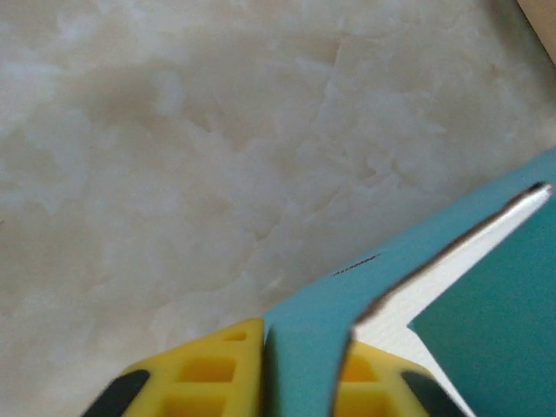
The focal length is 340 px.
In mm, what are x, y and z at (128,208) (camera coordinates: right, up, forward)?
(-69, 2, 164)

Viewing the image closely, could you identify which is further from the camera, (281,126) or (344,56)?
(344,56)

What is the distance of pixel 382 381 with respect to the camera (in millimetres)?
61

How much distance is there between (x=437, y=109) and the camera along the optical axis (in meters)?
0.237

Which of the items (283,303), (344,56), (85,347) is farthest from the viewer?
(344,56)

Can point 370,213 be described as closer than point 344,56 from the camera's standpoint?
Yes

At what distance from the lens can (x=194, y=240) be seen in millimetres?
169

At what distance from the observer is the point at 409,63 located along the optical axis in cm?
23.9

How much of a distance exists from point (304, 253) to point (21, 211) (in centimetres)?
13.5

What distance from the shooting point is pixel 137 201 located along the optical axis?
166mm

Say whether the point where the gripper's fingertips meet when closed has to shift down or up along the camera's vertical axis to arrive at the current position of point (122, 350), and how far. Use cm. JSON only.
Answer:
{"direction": "down", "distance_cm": 2.7}

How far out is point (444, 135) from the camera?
234mm

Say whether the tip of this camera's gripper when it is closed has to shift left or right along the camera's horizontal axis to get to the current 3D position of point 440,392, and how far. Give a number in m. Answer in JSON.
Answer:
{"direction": "right", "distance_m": 0.028}

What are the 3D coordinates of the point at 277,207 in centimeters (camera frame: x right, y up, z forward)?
(0.3, 0.2, 18.6)

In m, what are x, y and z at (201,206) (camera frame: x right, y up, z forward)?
(-0.036, 0.003, 0.174)

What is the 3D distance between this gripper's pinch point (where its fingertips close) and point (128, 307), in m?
0.090

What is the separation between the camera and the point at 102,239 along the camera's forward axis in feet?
0.516

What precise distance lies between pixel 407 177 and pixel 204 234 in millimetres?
132

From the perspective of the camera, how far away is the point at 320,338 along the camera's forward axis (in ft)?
0.257

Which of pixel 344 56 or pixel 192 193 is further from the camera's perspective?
pixel 344 56

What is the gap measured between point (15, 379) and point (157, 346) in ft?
0.181

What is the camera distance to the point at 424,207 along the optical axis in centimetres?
21.5

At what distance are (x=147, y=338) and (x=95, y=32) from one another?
158mm

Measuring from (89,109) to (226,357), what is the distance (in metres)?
0.150

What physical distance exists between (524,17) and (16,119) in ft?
1.251

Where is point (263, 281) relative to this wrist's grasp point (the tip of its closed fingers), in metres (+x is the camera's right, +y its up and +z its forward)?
(-0.005, -0.002, 0.081)

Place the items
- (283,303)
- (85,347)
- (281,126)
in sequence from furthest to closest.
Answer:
(281,126) > (283,303) > (85,347)
